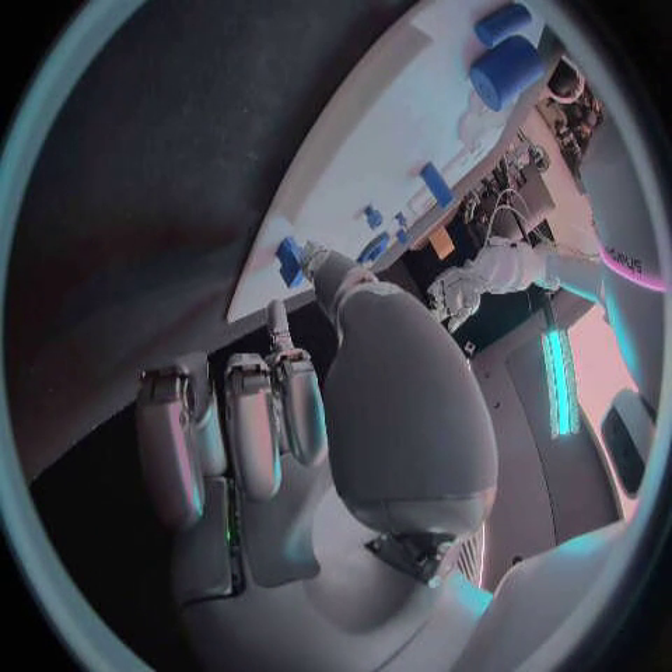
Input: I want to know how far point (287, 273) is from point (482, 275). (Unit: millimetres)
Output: 416
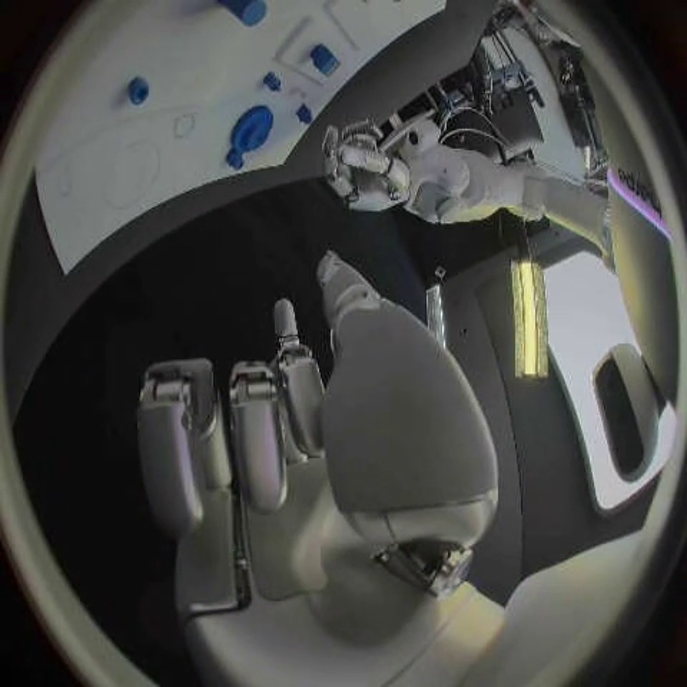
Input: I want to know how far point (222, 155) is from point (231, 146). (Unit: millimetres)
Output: 14
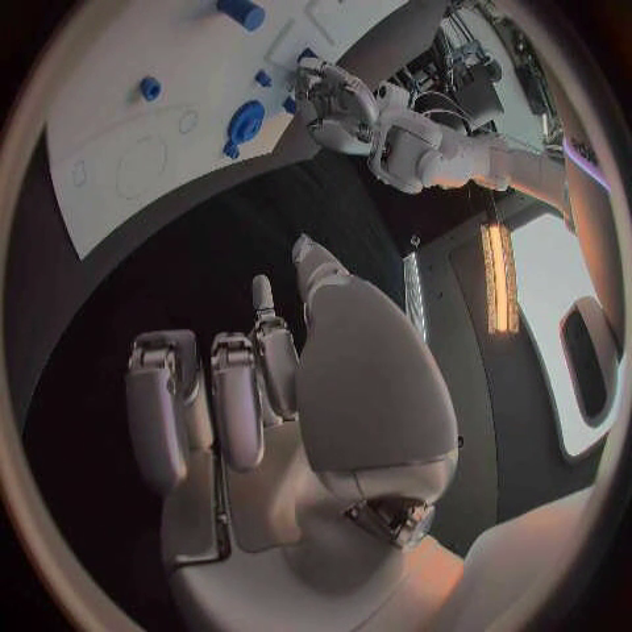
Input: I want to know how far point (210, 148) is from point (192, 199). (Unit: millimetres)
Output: 110
